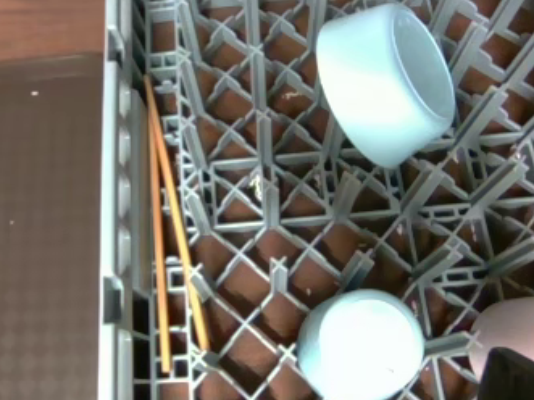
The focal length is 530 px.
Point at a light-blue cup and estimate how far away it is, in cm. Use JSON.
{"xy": [358, 342], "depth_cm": 28.9}
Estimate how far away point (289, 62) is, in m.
0.467
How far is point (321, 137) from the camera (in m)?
0.436
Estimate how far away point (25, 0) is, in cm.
53.9
